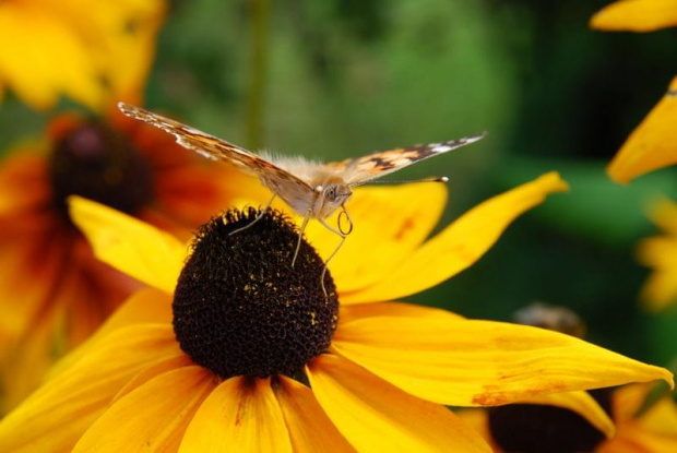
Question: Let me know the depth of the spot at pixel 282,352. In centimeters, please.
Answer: 22.7 centimeters

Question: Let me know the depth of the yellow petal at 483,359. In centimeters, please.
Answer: 22.2 centimeters

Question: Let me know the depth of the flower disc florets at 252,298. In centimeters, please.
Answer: 22.6 centimeters

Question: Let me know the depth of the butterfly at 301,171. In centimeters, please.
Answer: 23.0 centimeters

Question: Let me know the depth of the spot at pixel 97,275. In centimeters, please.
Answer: 31.8 centimeters

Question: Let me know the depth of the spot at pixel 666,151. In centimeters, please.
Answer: 22.1 centimeters

